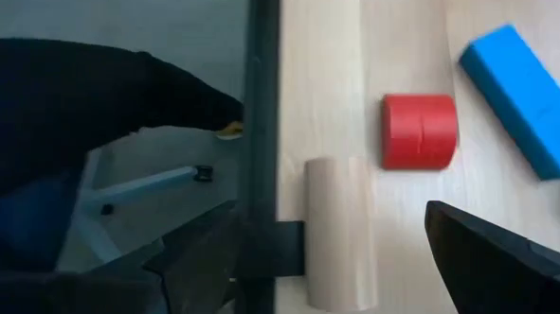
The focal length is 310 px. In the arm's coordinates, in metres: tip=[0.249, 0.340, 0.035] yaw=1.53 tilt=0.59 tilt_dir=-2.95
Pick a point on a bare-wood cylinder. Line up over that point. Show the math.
Bare-wood cylinder: pixel (337, 234)
Where the gripper would land: (336, 211)
Offset right in the picture ≈ 0.000 m
Offset up in the picture ≈ -0.009 m
Picture right, in the arm's axes = (cos(yaw), sin(yaw)) = (cos(1.53), sin(1.53)) = (0.041, 0.999)
Picture up, in the arm's axes = (-sin(yaw), cos(yaw)) = (-0.999, 0.041)
Move = offset right * picture right + offset up * picture up = 0.000 * (0.041, 0.999) + (-0.009) * (-0.999, 0.041) = (0.009, 0.000) m
Goal = tip + move = (0.249, 0.340) + (0.009, 0.000) = (0.258, 0.340) m
Length of the move = sqrt(0.009^2 + 0.000^2) = 0.009 m
Already lined up (within 0.02 m)? 0.009 < 0.02, so yes
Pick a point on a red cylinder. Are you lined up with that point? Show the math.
Red cylinder: pixel (420, 130)
Where the gripper would land: (336, 211)
Offset right in the picture ≈ 0.037 m
Offset up in the picture ≈ 0.036 m
Picture right, in the arm's axes = (cos(yaw), sin(yaw)) = (cos(1.53), sin(1.53)) = (0.041, 0.999)
Picture up, in the arm's axes = (-sin(yaw), cos(yaw)) = (-0.999, 0.041)
Move = offset right * picture right + offset up * picture up = 0.037 * (0.041, 0.999) + 0.036 * (-0.999, 0.041) = (-0.034, 0.038) m
Goal = tip + move = (0.249, 0.340) + (-0.034, 0.038) = (0.215, 0.378) m
Length of the move = sqrt((-0.034)^2 + 0.038^2) = 0.051 m
Lined up (within 0.02 m)? 0.051 >= 0.02, so no
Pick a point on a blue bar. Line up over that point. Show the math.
Blue bar: pixel (531, 99)
Where the gripper would land: (336, 211)
Offset right in the picture ≈ 0.087 m
Offset up in the picture ≈ 0.050 m
Picture right, in the arm's axes = (cos(yaw), sin(yaw)) = (cos(1.53), sin(1.53)) = (0.041, 0.999)
Picture up, in the arm's axes = (-sin(yaw), cos(yaw)) = (-0.999, 0.041)
Move = offset right * picture right + offset up * picture up = 0.087 * (0.041, 0.999) + 0.050 * (-0.999, 0.041) = (-0.046, 0.089) m
Goal = tip + move = (0.249, 0.340) + (-0.046, 0.089) = (0.203, 0.429) m
Length of the move = sqrt((-0.046)^2 + 0.089^2) = 0.100 m
Already lined up (within 0.02 m)? 0.100 >= 0.02, so no
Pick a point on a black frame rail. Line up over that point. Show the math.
Black frame rail: pixel (261, 129)
Where the gripper would land: (336, 211)
Offset right in the picture ≈ -0.040 m
Offset up in the picture ≈ 0.042 m
Picture right, in the arm's axes = (cos(yaw), sin(yaw)) = (cos(1.53), sin(1.53)) = (0.041, 0.999)
Picture up, in the arm's axes = (-sin(yaw), cos(yaw)) = (-0.999, 0.041)
Move = offset right * picture right + offset up * picture up = -0.040 * (0.041, 0.999) + 0.042 * (-0.999, 0.041) = (-0.044, -0.038) m
Goal = tip + move = (0.249, 0.340) + (-0.044, -0.038) = (0.205, 0.302) m
Length of the move = sqrt((-0.044)^2 + (-0.038)^2) = 0.058 m
Already lined up (within 0.02 m)? 0.058 >= 0.02, so no
